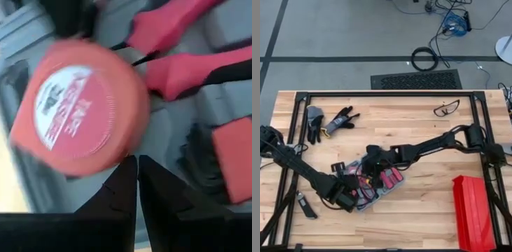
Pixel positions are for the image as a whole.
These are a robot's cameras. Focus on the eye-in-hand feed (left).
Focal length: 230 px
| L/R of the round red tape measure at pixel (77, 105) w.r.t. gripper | left |
